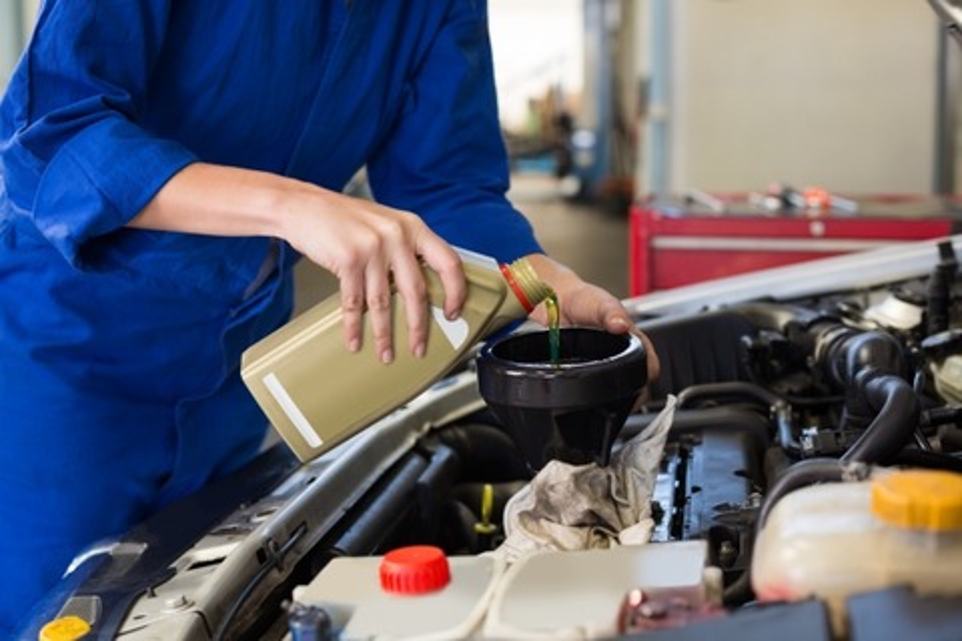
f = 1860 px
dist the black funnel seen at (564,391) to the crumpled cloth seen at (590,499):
9 cm
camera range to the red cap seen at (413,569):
128 cm
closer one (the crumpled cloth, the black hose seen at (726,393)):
the crumpled cloth
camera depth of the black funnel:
145 cm
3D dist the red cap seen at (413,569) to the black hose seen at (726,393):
69 cm
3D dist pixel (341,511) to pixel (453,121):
47 cm
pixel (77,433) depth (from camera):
180 cm
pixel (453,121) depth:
194 cm
